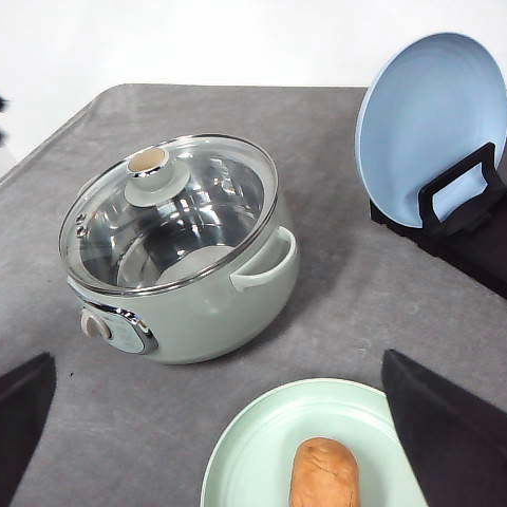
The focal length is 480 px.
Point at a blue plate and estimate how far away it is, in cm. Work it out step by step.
Pixel: (434, 106)
Edge pixels: (362, 179), (497, 67)
Span in pixels = √((497 - 362)² + (179 - 67)²) = 175 px
Physical span ≈ 19.3 cm
Distance from the camera = focal length × physical span / span in pixels = 480 × 19.3 / 175 = 52.9 cm
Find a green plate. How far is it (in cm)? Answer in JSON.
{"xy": [248, 470], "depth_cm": 41.6}
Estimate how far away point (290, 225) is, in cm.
48.5
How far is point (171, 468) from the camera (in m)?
0.446
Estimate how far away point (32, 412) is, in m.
0.108
